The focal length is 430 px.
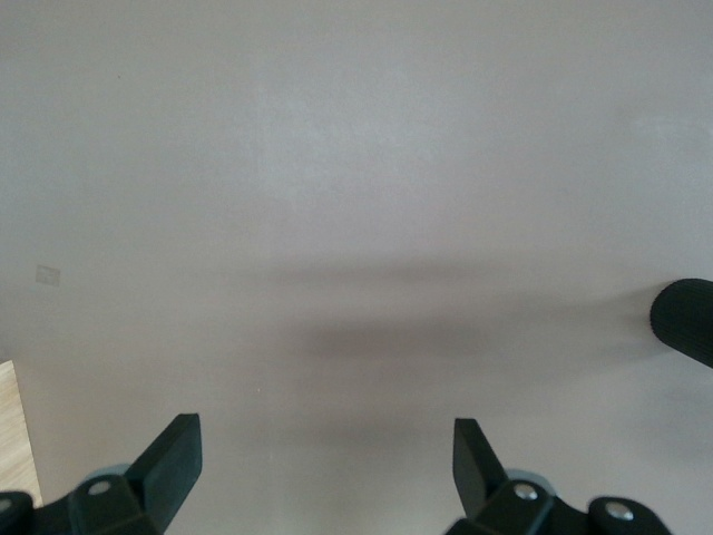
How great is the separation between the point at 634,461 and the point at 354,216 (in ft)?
1.646

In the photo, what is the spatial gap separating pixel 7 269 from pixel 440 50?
1.940 feet

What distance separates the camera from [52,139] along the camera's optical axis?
508 mm

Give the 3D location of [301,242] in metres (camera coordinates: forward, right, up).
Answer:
(0.529, -0.071, 0.033)

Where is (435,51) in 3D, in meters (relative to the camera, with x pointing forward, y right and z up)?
(0.493, 0.087, 0.250)

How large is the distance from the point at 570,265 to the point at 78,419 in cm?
67.1

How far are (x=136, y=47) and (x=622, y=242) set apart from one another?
62.4 cm

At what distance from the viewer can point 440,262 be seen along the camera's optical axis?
0.533 metres

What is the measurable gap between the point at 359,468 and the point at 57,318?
43.9 cm

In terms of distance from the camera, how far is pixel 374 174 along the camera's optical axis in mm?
516

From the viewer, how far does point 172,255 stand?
532 millimetres

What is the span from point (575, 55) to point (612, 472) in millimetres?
539

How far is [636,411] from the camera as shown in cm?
56.7

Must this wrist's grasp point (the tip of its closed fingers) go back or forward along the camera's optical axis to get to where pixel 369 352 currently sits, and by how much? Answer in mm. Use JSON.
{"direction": "forward", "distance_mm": 389}

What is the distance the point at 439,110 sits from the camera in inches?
19.83

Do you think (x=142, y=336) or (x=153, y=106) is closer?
(x=153, y=106)

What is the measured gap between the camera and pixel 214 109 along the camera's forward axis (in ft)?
1.651

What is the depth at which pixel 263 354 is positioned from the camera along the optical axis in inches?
21.77

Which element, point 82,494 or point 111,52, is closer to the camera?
point 82,494

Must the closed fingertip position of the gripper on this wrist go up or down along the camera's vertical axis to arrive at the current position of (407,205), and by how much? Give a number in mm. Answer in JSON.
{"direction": "up", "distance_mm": 137}

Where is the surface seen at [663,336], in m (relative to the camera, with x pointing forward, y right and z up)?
(0.529, 0.377, -0.083)

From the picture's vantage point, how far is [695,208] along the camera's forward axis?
523 millimetres

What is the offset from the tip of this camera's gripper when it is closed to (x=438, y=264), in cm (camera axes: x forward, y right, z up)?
(37.0, 10.9, 6.5)

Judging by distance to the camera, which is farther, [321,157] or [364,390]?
[364,390]

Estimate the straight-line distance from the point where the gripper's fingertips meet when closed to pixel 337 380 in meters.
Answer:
0.405
